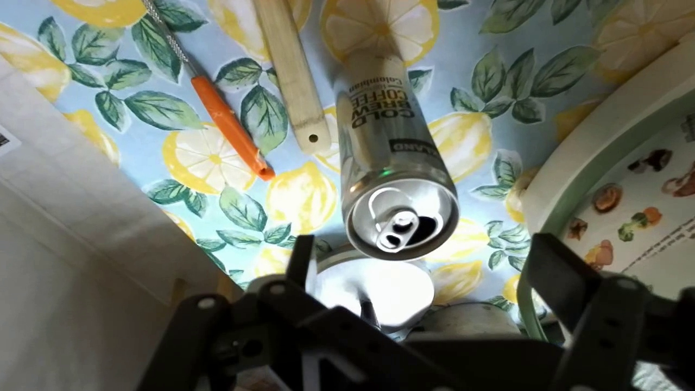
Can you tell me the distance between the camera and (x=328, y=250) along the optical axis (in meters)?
0.427

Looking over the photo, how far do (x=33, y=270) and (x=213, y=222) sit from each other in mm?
1272

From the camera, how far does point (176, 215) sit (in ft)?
1.255

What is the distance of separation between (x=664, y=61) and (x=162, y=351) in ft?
1.198

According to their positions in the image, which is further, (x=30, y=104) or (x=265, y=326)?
(x=30, y=104)

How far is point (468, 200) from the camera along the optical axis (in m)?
0.390

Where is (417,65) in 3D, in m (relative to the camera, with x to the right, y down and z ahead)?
(0.050, -0.099, 0.298)

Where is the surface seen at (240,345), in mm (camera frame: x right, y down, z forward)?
(-31, 41, 112)

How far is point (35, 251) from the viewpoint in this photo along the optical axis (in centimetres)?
130.6

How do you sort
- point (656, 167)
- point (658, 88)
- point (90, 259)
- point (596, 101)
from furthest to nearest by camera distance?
point (90, 259), point (596, 101), point (658, 88), point (656, 167)

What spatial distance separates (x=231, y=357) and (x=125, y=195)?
1439 mm

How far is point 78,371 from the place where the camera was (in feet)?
4.327

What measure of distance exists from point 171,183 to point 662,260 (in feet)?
1.201

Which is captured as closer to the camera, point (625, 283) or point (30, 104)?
point (625, 283)

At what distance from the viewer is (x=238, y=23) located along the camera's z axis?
271mm

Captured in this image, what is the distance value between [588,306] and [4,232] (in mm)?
1607

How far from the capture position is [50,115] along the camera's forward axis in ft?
3.764

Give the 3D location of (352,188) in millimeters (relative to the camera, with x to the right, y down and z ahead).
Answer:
(1, -5, 193)

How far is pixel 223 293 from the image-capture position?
4.407ft

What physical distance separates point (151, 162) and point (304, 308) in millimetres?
290

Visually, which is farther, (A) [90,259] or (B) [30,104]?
(A) [90,259]

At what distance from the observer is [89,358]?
136.8 centimetres

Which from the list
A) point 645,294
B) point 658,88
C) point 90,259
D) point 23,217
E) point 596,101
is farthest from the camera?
point 90,259
